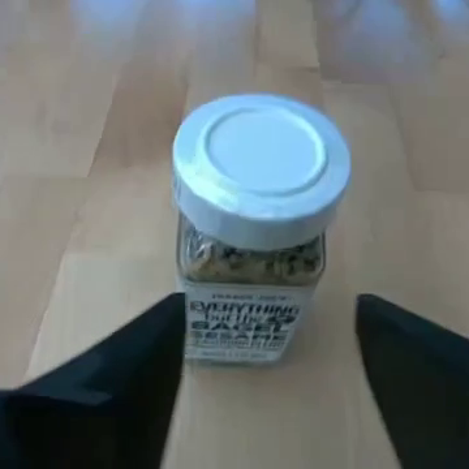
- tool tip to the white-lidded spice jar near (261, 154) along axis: 10 mm
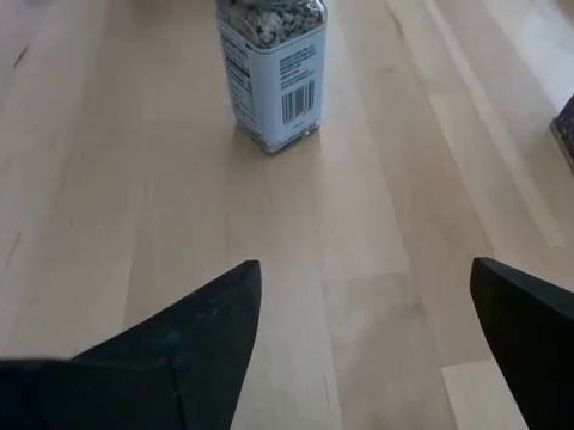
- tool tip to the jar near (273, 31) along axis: 92 mm
